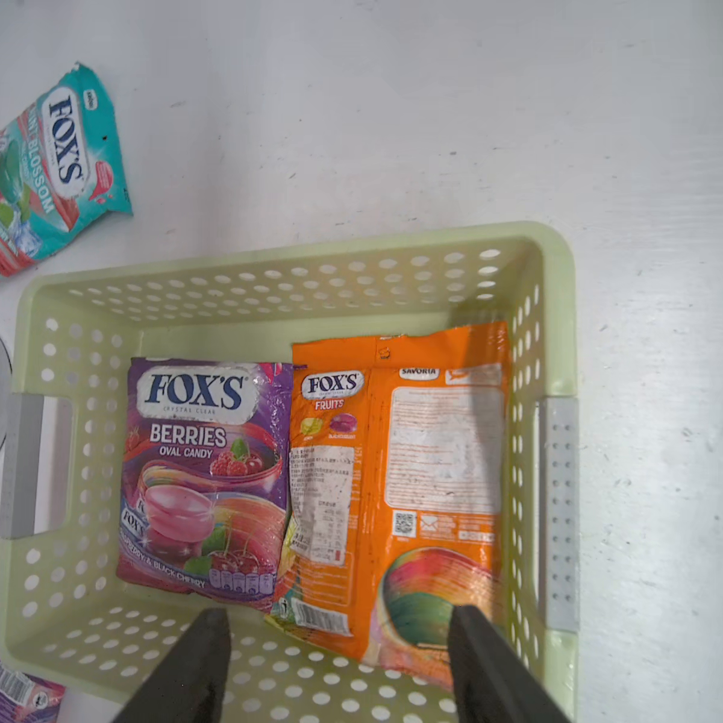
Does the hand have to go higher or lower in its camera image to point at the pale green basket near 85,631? down
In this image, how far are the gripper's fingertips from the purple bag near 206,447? 17.5 centimeters
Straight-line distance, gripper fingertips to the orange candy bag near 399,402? 14.7 centimeters
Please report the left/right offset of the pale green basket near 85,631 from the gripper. left by 14.3 centimeters
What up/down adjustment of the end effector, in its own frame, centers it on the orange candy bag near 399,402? down by 2.3 centimeters
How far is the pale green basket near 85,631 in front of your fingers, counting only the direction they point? 9.6 centimeters
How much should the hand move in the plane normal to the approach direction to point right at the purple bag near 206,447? left by 6.9 centimeters / down by 6.1 centimeters
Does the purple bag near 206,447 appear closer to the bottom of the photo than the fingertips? no
